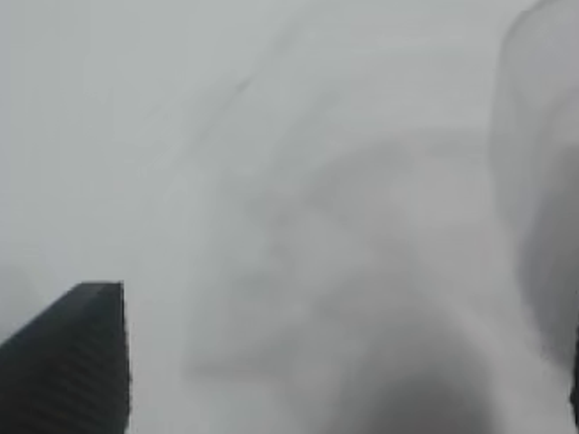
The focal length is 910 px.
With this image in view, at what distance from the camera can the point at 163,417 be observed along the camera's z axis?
170 millimetres

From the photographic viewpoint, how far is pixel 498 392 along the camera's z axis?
0.16 metres

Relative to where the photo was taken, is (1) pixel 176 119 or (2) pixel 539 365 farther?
(1) pixel 176 119

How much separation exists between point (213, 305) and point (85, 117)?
0.06 metres

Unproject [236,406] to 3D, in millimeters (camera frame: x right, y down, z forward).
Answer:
(-9, 34, 169)

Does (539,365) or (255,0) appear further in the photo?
(255,0)

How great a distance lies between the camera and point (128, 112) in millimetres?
212

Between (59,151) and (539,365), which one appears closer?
(539,365)

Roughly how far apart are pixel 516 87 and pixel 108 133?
92 mm

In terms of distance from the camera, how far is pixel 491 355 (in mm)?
167

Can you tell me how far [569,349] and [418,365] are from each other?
0.03 meters

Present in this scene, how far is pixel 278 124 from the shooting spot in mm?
204

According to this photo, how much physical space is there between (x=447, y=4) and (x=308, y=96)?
0.04 meters

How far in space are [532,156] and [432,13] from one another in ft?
0.16

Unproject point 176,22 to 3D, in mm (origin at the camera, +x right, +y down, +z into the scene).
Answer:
(-28, -48, 227)

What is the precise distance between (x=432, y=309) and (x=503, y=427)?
2.5 centimetres

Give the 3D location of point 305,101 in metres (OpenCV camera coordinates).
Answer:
(0.004, -0.026, 0.207)

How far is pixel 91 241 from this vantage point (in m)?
0.19

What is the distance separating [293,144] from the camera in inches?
7.89

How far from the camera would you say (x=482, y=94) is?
200 mm

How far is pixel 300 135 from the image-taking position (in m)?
0.20
